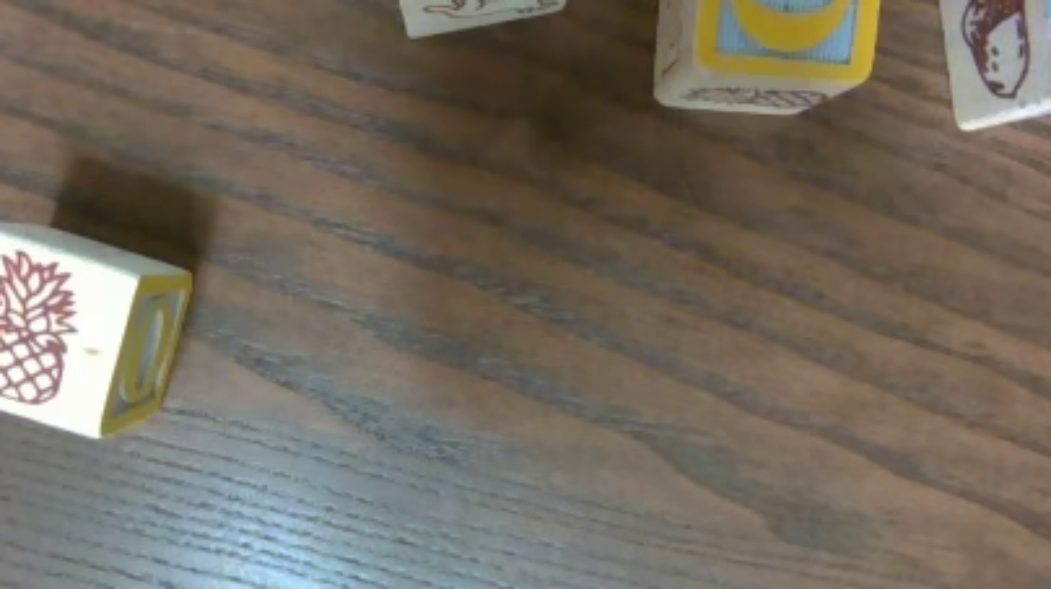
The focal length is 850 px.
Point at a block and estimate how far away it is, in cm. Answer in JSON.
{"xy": [58, 315], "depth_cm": 13.7}
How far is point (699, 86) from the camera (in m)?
0.145
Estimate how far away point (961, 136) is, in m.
0.167
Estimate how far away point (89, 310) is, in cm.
13.7
